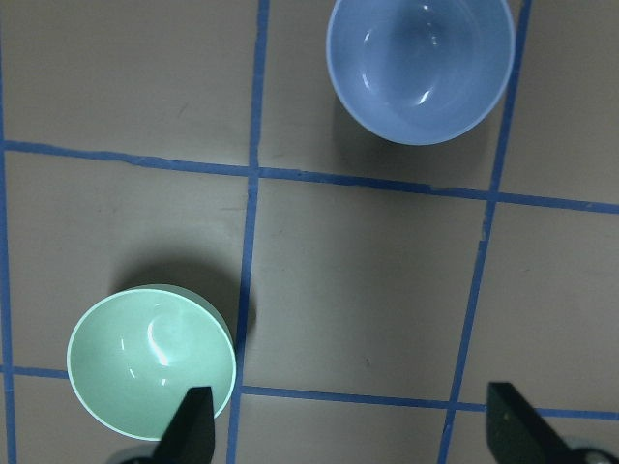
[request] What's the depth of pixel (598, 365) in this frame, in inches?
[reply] approximately 19.7 inches
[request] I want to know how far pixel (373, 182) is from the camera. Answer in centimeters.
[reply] approximately 44.7 centimeters
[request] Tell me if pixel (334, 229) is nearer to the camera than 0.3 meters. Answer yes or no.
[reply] no
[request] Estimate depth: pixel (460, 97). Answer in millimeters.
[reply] approximately 397 millimeters
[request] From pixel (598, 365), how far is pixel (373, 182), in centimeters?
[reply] approximately 33.1 centimeters
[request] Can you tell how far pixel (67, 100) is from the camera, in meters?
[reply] approximately 0.420 meters
